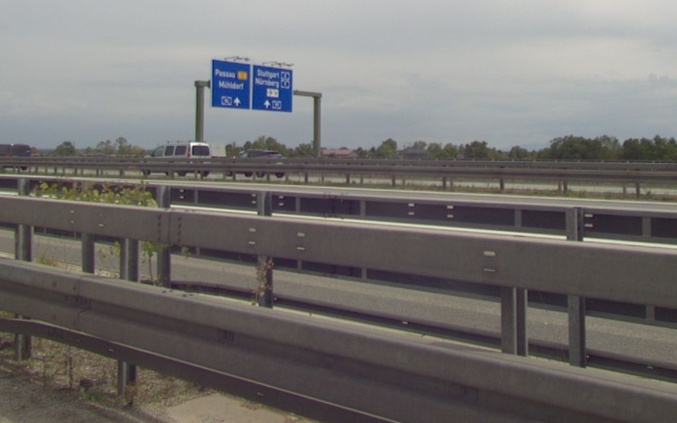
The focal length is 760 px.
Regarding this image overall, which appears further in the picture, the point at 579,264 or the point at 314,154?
the point at 314,154

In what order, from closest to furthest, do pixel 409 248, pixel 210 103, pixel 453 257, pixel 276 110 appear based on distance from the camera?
pixel 453 257 < pixel 409 248 < pixel 210 103 < pixel 276 110

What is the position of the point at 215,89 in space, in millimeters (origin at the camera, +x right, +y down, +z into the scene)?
(-10366, -9945, 62629)

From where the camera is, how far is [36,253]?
11.5m

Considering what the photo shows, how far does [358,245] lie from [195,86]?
52047 mm

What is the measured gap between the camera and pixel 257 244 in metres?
12.1

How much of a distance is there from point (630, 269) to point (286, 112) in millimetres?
61179

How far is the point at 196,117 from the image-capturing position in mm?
62086

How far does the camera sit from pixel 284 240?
1272cm

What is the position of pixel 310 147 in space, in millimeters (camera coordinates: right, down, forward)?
(-2788, -6041, 73445)

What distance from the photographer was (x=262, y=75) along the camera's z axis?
219ft

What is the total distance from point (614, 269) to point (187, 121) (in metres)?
54.9

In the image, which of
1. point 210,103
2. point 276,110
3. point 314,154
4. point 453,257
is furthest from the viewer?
point 314,154

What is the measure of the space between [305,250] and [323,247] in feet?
1.87

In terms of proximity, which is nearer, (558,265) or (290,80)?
(558,265)

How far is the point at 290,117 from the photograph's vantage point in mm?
69837

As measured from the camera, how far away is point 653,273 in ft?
30.3

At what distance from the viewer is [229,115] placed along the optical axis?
210 feet

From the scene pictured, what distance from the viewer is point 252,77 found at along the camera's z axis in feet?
216

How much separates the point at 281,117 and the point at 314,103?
5340mm

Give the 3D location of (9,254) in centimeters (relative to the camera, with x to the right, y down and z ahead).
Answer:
(-497, 62, 1148)

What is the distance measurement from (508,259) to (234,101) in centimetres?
5591

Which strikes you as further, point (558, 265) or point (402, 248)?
point (402, 248)
